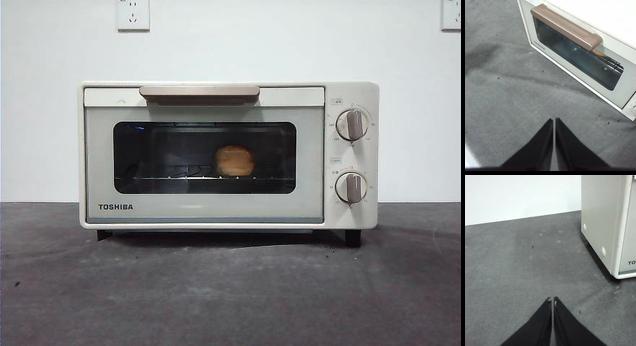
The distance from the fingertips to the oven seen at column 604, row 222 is 19 centimetres.
